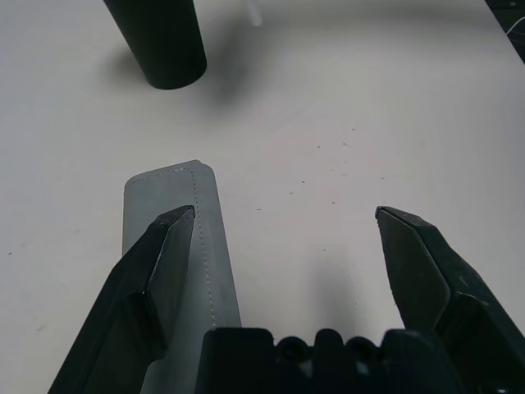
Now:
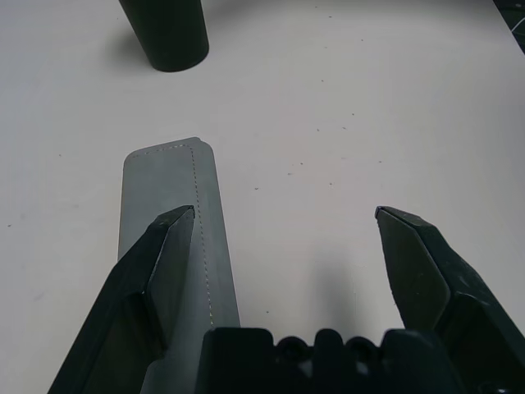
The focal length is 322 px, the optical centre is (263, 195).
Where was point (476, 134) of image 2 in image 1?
[476, 146]
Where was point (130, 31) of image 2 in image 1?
[126, 48]
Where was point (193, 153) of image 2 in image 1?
[193, 175]
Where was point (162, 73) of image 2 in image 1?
[159, 91]
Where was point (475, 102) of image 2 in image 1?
[474, 113]
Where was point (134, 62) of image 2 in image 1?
[131, 80]
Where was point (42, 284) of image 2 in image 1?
[45, 313]
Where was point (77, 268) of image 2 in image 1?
[80, 295]
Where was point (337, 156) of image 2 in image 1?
[338, 172]
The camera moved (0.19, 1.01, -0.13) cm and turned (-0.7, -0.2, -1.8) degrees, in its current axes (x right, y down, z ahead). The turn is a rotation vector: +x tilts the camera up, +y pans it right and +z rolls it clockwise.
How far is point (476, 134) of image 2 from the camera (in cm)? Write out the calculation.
Match in image 1: (476, 146)
Lens distortion: small
Corrected for the turn = (476, 146) rotated by (0.7, 0.2, 1.8) degrees = (480, 149)
Parallax in y = 149 - 134 = 15 px
Pixels from centre = 149 - 195 = -46 px
Depth = (focal length · move down - pixels from centre · move ahead) / parallax = (322 · 1.01 - (-46) · (-0.13)) / 15 = (325.22 - 5.98) / 15 = 319.24 / 15 = 21.3 cm
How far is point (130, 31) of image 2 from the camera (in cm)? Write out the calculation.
Match in image 1: (126, 48)
Lens distortion: small
Corrected for the turn = (126, 48) rotated by (0.7, 0.2, 1.8) degrees = (131, 39)
Parallax in y = 39 - 31 = 8 px, too small to triangulate
Estimated depth ≈ 35.1 cm
